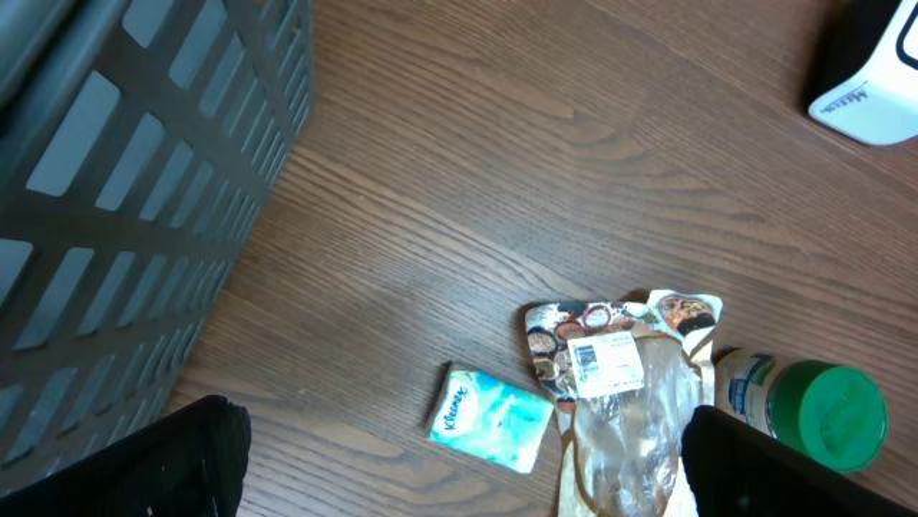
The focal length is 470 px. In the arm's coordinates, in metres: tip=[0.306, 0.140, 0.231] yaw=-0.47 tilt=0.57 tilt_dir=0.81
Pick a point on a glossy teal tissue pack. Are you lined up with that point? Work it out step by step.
Glossy teal tissue pack: at (489, 417)
Going straight down, the gripper lands at: (398, 334)
Error right in the picture ≈ 0.060 m
Error up in the picture ≈ -0.052 m
Picture right, in the arm's axes = (cos(yaw), sin(yaw)) = (cos(-0.47), sin(-0.47)) = (0.892, -0.453)
Picture up, in the arm's axes = (-sin(yaw), cos(yaw)) = (0.453, 0.892)
Move = error right × picture right + error up × picture up = 0.060 × (0.892, -0.453) + (-0.052) × (0.453, 0.892) = (0.030, -0.074) m
New position = tip + move = (0.306, 0.140) + (0.030, -0.074) = (0.336, 0.066) m
Distance to move = √(0.030² + (-0.074)²) = 0.080 m
Lined up (within 0.02 m)? 0.080 ≥ 0.02, so no
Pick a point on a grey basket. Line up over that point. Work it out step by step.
Grey basket: at (158, 86)
Going straight down, the gripper lands at: (398, 334)
Error right in the picture ≈ -0.070 m
Error up in the picture ≈ 0.076 m
Picture right, in the arm's axes = (cos(yaw), sin(yaw)) = (cos(-0.47), sin(-0.47)) = (0.892, -0.453)
Picture up, in the arm's axes = (-sin(yaw), cos(yaw)) = (0.453, 0.892)
Move = error right × picture right + error up × picture up = -0.070 × (0.892, -0.453) + 0.076 × (0.453, 0.892) = (-0.028, 0.100) m
New position = tip + move = (0.306, 0.140) + (-0.028, 0.100) = (0.278, 0.240) m
Distance to move = √((-0.028)² + 0.100²) = 0.104 m
Lined up before moving (within 0.02 m)? 0.104 ≥ 0.02, so no
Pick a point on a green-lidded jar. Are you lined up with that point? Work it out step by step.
Green-lidded jar: at (811, 401)
Going straight down, the gripper lands at: (398, 334)
Error right in the picture ≈ 0.254 m
Error up in the picture ≈ -0.036 m
Picture right, in the arm's axes = (cos(yaw), sin(yaw)) = (cos(-0.47), sin(-0.47)) = (0.892, -0.453)
Picture up, in the arm's axes = (-sin(yaw), cos(yaw)) = (0.453, 0.892)
Move = error right × picture right + error up × picture up = 0.254 × (0.892, -0.453) + (-0.036) × (0.453, 0.892) = (0.210, -0.147) m
New position = tip + move = (0.306, 0.140) + (0.210, -0.147) = (0.516, -0.007) m
Distance to move = √(0.210² + (-0.147)²) = 0.256 m
Lined up (within 0.02 m)? 0.256 ≥ 0.02, so no
